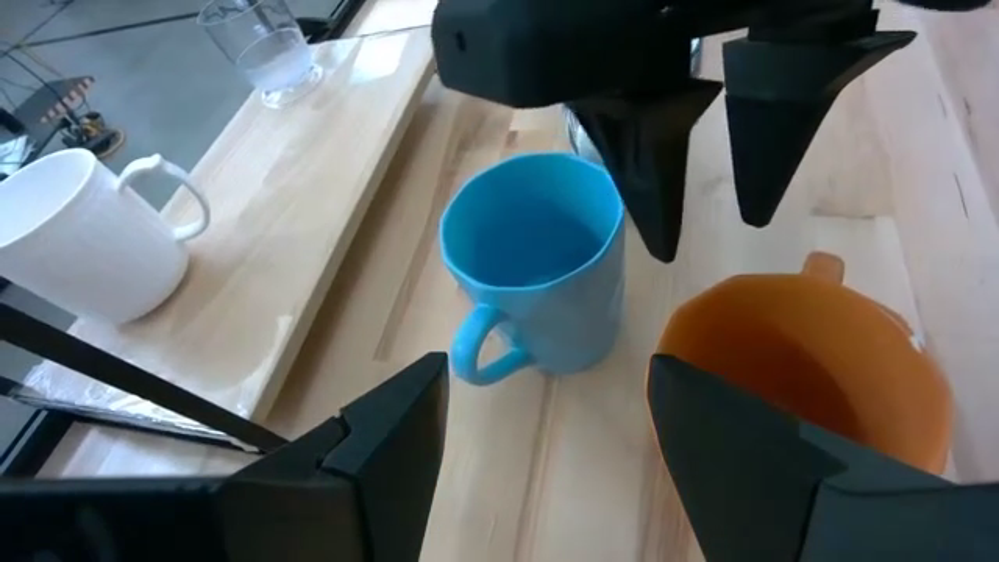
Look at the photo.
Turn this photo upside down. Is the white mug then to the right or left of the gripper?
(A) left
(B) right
(B) right
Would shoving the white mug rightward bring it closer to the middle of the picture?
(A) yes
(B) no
(A) yes
